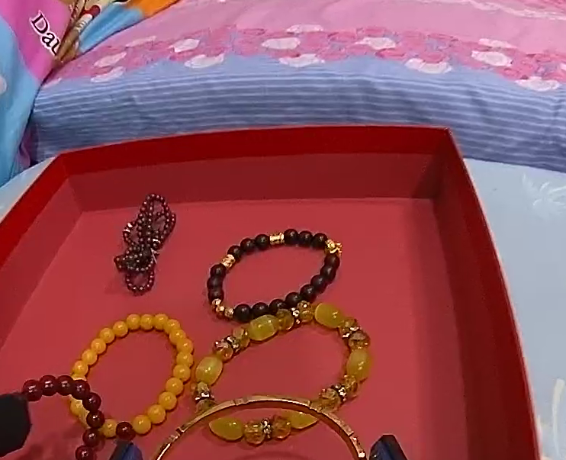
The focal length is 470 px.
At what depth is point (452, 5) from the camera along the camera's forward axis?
0.556 metres

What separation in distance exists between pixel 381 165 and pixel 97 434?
20.1 centimetres

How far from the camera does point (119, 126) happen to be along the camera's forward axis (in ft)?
1.381

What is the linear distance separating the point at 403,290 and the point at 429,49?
11.06 inches

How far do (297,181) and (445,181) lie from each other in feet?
0.279

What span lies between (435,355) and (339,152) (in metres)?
0.126

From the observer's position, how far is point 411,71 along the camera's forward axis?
1.168 ft

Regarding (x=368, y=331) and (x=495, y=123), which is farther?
(x=495, y=123)

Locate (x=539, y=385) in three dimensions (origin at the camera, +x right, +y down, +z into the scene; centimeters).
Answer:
(10.8, 5.9, 16.8)

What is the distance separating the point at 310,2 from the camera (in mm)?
574

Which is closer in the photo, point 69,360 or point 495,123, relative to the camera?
point 69,360

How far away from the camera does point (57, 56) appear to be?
48.4cm

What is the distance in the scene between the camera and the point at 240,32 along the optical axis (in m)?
0.479

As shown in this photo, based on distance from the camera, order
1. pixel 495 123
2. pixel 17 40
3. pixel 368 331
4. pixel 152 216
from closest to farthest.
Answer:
pixel 368 331 < pixel 152 216 < pixel 495 123 < pixel 17 40

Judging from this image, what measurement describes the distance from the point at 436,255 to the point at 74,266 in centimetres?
20.4

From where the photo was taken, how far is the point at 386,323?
20.2cm

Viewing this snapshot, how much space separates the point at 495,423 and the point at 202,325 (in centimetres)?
13.5

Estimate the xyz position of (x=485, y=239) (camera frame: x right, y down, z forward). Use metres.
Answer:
(0.077, 0.001, 0.171)

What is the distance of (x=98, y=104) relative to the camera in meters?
0.417

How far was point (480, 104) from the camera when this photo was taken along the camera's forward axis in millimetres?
326

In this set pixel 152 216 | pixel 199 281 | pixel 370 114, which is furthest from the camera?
pixel 370 114

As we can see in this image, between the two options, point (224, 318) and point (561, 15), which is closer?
point (224, 318)

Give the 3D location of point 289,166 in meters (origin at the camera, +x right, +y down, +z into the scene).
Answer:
(0.004, -0.037, 0.272)
